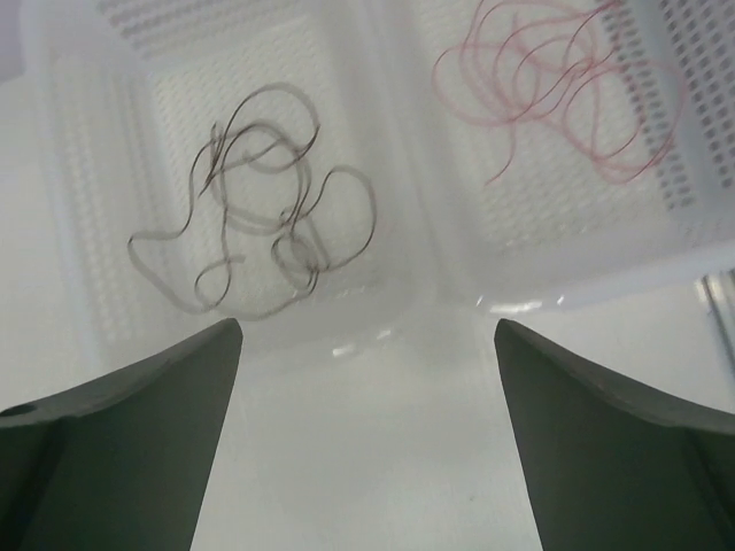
Depth estimate for pixel x=531, y=122, please. (in m) Answer in JSON. -> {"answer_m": 0.393}
what is distance between pixel x=536, y=260 and pixel x=255, y=484
(in m) Answer in JSON. -> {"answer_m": 0.323}
If you stretched a string from pixel x=632, y=217 straight to pixel x=531, y=122, how long would it be? (in m) Answer in JSON. -> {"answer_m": 0.119}
How far would I have to move to get from pixel x=627, y=111 to pixel x=161, y=317 in a straight line? (in m) Answer in JSON. -> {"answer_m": 0.443}
